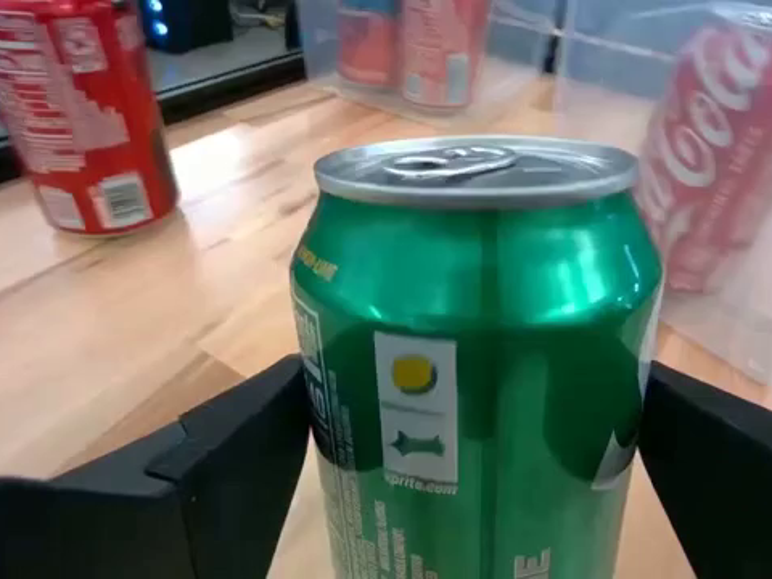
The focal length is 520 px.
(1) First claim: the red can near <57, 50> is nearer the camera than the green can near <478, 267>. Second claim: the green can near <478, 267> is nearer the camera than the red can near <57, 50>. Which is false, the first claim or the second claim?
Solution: The first claim
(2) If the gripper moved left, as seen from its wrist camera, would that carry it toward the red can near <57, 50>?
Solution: Yes
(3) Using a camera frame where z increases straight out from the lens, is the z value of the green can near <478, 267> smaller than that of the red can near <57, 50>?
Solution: Yes
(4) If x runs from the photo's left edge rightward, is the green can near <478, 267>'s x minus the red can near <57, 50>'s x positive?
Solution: Yes
